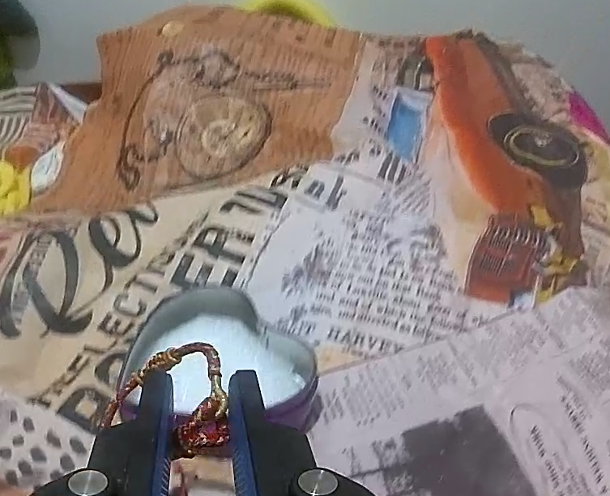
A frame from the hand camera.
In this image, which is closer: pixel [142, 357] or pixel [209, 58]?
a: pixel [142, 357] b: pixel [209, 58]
a
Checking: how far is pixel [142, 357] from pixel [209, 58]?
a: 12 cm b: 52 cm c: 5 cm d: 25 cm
b
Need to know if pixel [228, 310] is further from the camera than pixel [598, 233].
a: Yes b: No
b
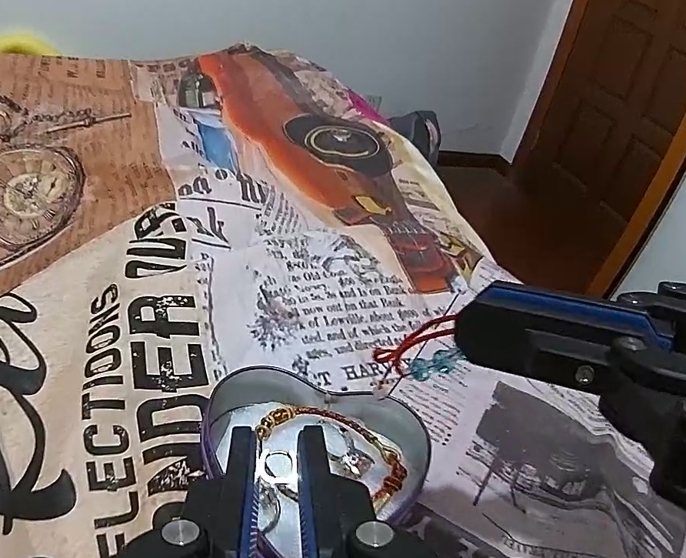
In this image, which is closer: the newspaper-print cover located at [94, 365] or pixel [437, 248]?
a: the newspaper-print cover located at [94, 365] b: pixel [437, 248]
a
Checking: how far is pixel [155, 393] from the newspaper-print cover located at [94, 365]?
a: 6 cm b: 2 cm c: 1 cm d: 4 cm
d
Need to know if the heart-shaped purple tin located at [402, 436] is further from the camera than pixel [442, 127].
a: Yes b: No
b
